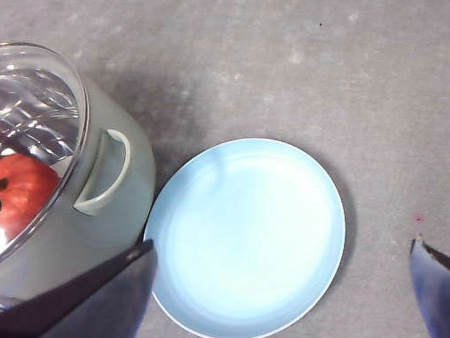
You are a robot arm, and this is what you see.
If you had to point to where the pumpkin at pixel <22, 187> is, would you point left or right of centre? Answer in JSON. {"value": "left"}
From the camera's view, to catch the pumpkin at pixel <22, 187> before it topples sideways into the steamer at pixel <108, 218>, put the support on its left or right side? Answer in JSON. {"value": "right"}
